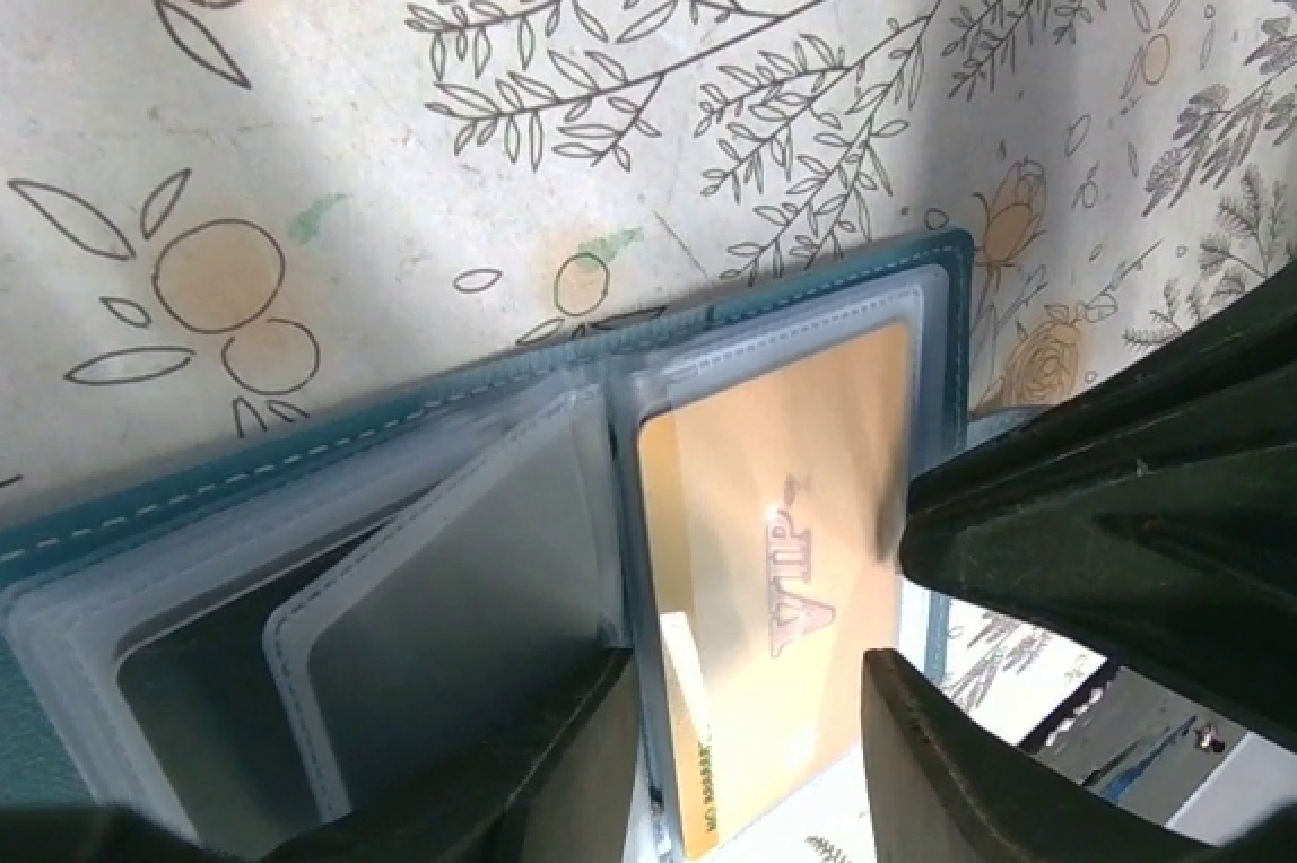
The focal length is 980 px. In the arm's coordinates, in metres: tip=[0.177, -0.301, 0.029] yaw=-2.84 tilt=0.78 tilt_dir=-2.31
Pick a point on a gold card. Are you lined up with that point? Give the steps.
Gold card: pixel (776, 457)
Going straight down, the gripper lands at: (708, 627)
Offset right in the picture ≈ 0.014 m
Offset up in the picture ≈ 0.026 m
Picture right, in the arm's axes = (cos(yaw), sin(yaw)) = (cos(-2.84), sin(-2.84)) = (-0.955, -0.297)
Picture up, in the arm's axes = (-sin(yaw), cos(yaw)) = (0.297, -0.955)
Move = offset right × picture right + offset up × picture up = 0.014 × (-0.955, -0.297) + 0.026 × (0.297, -0.955) = (-0.006, -0.029) m
Goal = tip + move = (0.177, -0.301) + (-0.006, -0.029) = (0.171, -0.330) m
Distance to move = √((-0.006)² + (-0.029)²) = 0.030 m
Lined up (within 0.02 m)? 0.030 ≥ 0.02, so no
